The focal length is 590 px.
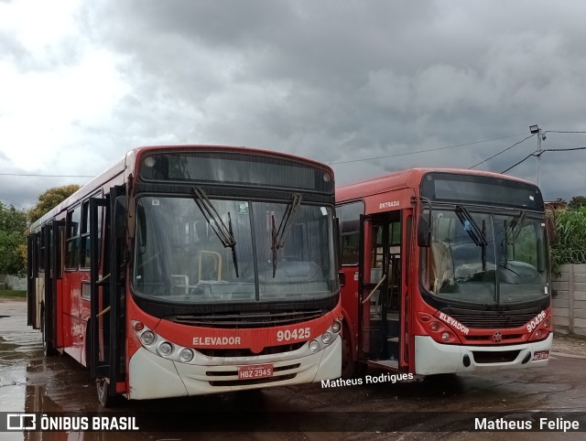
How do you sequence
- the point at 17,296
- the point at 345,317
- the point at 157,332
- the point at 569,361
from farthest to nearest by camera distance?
the point at 17,296 > the point at 569,361 > the point at 345,317 > the point at 157,332

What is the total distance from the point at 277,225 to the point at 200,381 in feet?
5.85

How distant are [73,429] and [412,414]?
3.94 m

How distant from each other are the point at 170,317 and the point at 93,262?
146 cm

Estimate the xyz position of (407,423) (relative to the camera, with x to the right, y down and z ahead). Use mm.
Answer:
(1314, 2319, 6723)

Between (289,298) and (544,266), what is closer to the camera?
(289,298)

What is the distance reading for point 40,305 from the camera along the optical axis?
1198cm

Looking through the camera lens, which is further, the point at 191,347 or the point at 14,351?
the point at 14,351

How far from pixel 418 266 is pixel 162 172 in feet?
11.6

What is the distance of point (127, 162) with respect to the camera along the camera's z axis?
618 cm

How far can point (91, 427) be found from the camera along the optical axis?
6.61m

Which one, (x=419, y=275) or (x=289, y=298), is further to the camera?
(x=419, y=275)

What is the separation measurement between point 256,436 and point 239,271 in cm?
175

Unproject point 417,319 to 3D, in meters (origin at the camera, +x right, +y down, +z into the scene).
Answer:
(1.59, 1.26, 7.48)

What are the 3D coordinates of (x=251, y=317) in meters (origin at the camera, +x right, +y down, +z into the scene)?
(-0.42, 0.98, 5.89)

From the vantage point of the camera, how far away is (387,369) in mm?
8023

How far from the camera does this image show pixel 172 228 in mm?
5828

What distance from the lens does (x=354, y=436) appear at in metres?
6.14

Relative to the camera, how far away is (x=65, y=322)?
930cm

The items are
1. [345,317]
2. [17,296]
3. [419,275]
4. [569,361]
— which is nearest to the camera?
[419,275]

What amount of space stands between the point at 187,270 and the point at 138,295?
0.52 m

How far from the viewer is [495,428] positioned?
649 centimetres

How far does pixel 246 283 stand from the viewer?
599 cm
